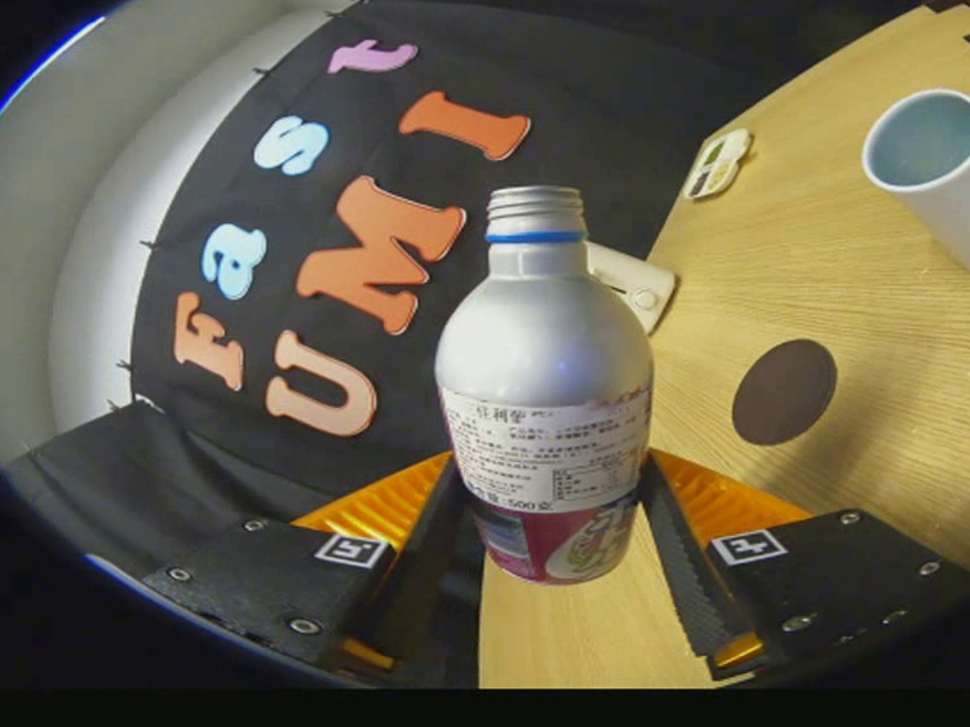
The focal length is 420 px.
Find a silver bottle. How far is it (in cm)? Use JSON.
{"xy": [544, 346], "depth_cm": 9.9}
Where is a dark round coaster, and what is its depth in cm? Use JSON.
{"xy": [784, 391], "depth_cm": 20.7}
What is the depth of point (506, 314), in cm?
10.4
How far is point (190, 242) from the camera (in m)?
0.739
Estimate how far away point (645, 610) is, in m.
0.194
